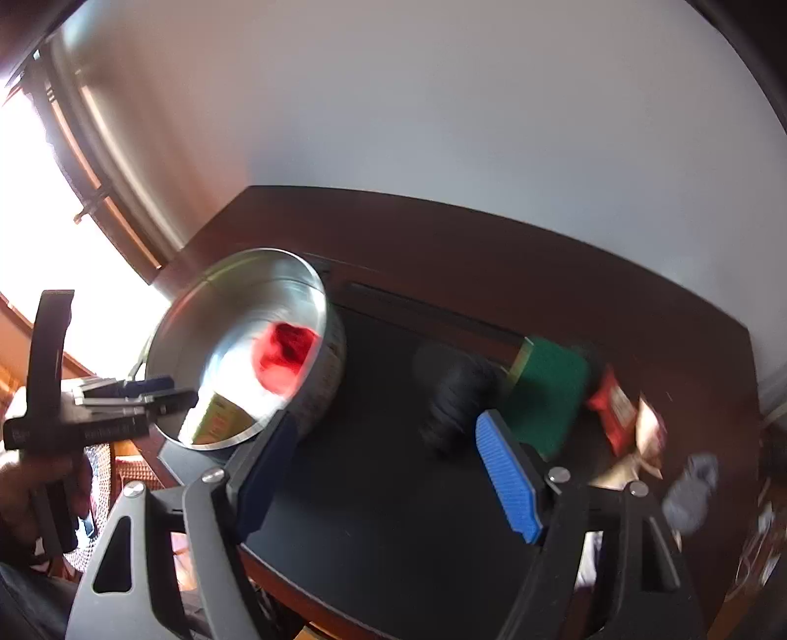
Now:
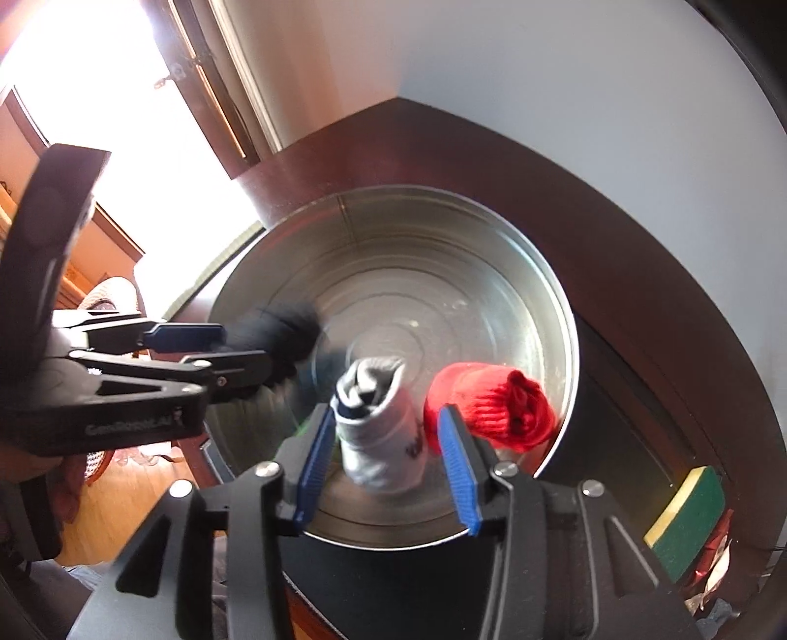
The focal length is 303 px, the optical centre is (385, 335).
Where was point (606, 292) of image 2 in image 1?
[397, 265]
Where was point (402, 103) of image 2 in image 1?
[253, 189]
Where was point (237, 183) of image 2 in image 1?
[153, 287]
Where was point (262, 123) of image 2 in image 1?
[163, 230]
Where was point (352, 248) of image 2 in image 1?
[220, 305]
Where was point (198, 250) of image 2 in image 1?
[136, 341]
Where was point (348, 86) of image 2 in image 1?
[217, 185]
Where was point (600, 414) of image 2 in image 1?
[401, 345]
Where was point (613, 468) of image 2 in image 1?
[427, 378]
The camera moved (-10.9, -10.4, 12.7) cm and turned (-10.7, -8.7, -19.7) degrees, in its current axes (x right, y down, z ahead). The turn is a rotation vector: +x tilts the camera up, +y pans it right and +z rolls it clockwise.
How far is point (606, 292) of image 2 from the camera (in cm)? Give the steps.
Match in image 1: (397, 265)
Lens distortion: too large to triangulate
Depth by eye ≈ 25.0 cm
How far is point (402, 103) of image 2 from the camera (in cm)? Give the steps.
Match in image 1: (253, 189)
Lens distortion: too large to triangulate
Depth by eye ≈ 46.5 cm
